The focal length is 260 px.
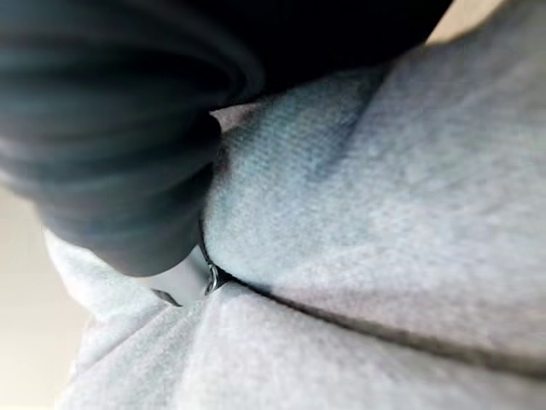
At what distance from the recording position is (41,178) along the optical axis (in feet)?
0.152

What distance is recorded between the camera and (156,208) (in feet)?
0.197

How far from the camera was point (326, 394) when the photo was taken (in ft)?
0.159

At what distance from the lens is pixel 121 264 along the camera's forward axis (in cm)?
7.4

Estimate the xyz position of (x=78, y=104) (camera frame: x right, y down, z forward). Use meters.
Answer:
(-0.027, -0.016, 0.037)

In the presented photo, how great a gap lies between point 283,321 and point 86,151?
5.8cm

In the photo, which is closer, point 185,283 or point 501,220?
point 501,220

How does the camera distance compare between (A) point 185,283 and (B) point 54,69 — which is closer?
(B) point 54,69

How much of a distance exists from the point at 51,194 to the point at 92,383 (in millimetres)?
90

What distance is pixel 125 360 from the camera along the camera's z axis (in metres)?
0.098

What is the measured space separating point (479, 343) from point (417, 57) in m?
0.058

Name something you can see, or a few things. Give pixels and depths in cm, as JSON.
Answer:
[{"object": "cushion", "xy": [384, 214], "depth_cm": 4.8}]

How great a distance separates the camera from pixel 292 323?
67 millimetres

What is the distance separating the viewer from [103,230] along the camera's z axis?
2.39 inches

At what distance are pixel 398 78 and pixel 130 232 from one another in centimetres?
6.9

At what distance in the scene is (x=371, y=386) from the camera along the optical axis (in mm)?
45

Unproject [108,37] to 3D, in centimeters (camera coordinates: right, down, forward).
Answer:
(-2.1, -2.3, 3.4)
